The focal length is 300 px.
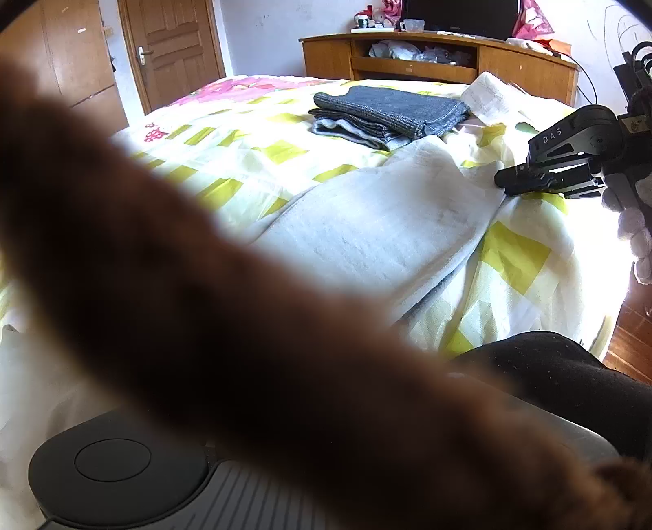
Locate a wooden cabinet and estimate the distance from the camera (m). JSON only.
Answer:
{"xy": [428, 57], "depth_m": 0.989}

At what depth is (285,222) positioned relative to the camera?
239mm

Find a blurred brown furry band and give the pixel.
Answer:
(245, 326)

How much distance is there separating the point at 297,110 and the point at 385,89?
0.176 meters

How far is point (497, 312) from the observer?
0.605ft

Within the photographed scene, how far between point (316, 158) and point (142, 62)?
112.02 inches

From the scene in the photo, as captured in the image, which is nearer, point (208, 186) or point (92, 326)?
point (92, 326)

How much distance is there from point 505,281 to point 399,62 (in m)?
1.267

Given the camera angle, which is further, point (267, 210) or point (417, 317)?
point (267, 210)

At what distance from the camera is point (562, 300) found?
0.614ft

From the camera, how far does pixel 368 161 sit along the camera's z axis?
33.7cm

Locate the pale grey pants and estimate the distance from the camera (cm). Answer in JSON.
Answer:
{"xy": [379, 228], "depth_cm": 23.0}

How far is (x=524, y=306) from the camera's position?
0.183m

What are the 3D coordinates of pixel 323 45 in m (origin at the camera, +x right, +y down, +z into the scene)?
(-0.020, -1.241, 1.237)

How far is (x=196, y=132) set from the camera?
0.491m

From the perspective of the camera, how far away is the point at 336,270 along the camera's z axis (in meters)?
0.200

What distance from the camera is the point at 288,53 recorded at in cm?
197.0

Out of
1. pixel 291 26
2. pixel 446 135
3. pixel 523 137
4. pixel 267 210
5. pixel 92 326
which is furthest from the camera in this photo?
pixel 291 26

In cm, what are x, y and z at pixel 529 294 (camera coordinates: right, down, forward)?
(14.8, 0.9, 18.8)

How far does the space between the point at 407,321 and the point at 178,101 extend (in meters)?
1.339
